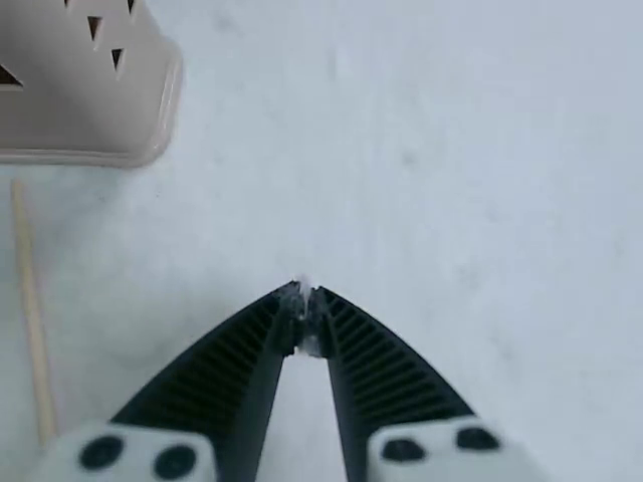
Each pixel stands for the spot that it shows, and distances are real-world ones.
Now find how far the point at (x=543, y=141) is from the point at (x=506, y=96). No need to be exact.
Answer: about 3 cm
Depth reading at the point at (x=12, y=409)? No need to be exact.
Answer: about 18 cm
The point at (x=543, y=141) vs the point at (x=446, y=430): how much deeper into the scene is the first? No need to be exact.
Answer: about 13 cm
Estimate depth: the point at (x=385, y=280). No need to be exact.
Answer: about 19 cm
